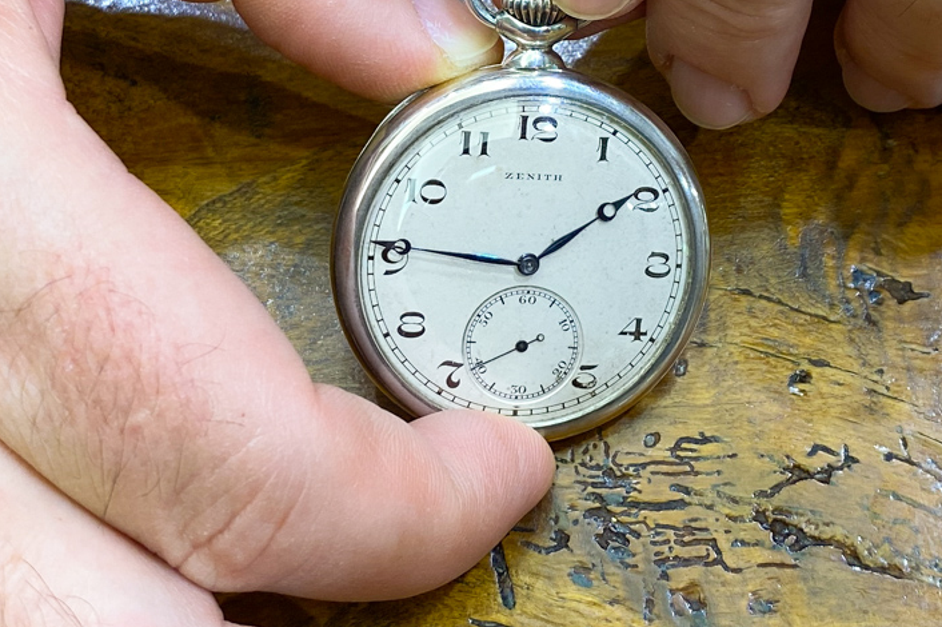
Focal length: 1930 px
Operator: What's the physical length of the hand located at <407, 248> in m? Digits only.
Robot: 0.020
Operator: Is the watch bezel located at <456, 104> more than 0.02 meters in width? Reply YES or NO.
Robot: YES
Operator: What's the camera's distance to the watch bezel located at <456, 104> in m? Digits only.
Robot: 0.258
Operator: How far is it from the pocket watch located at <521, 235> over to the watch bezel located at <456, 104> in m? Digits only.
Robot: 0.019
